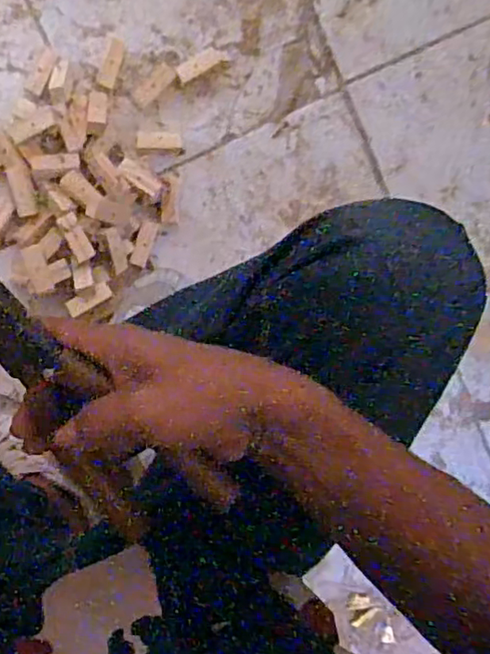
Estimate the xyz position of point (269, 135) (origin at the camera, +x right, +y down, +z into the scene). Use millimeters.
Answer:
(17, -221, 752)

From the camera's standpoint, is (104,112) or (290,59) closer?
(104,112)

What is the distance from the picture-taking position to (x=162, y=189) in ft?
2.245

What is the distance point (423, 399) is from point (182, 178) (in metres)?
0.446

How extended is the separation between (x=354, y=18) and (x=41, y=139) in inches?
15.54

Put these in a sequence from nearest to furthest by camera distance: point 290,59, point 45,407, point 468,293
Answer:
point 45,407, point 468,293, point 290,59

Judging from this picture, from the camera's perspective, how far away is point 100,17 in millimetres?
683

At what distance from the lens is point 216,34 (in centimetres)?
73.0

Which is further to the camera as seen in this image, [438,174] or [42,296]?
[438,174]

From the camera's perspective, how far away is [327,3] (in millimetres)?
768

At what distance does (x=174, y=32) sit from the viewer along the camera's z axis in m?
0.713

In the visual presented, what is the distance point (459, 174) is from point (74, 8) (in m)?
0.495

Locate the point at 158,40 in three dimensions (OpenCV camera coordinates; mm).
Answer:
(-107, -321, 706)

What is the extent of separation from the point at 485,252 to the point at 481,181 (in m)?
0.085

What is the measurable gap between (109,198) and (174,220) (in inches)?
3.59

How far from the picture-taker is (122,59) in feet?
2.270

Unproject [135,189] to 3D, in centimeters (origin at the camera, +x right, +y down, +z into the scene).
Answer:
(-12.9, -15.0, 66.7)

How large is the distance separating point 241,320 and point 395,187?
44.6cm

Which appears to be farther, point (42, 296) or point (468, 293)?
point (42, 296)

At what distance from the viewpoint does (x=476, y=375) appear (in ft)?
2.695

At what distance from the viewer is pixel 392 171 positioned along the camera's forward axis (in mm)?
788

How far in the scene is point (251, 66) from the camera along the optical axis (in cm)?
74.4

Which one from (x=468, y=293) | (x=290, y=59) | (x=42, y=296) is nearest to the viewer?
(x=468, y=293)
